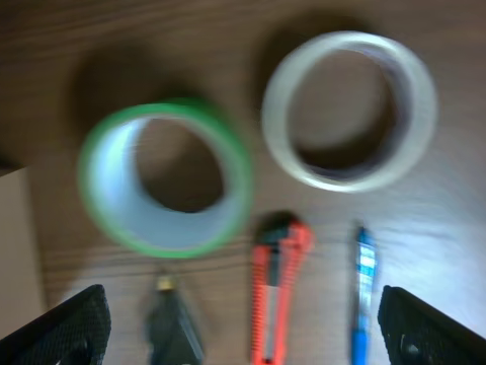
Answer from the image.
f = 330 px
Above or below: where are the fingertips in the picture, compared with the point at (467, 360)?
above
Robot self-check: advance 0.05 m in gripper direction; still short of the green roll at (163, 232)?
yes
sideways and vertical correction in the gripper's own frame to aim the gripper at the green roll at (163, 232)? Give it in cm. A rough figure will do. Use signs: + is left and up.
5, -5
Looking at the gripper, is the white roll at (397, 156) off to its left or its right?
right
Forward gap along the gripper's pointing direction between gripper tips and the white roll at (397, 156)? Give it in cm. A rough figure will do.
11
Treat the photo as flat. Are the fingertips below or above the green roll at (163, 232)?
below
